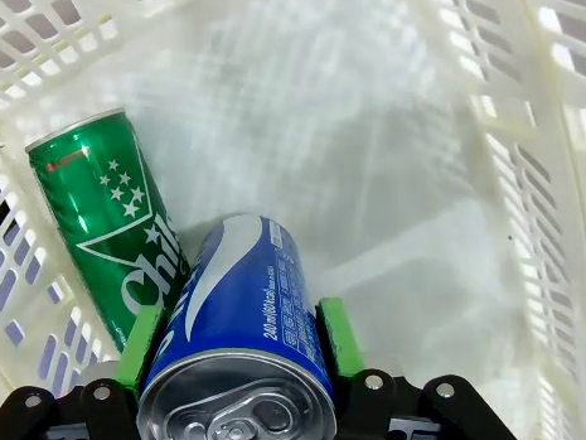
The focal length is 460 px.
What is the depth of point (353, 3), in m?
0.200
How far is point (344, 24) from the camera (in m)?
0.203
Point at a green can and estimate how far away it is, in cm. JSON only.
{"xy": [98, 188], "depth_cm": 18.6}
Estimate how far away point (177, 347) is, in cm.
11.0
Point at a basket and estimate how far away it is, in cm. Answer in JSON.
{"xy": [401, 75], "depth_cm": 20.7}
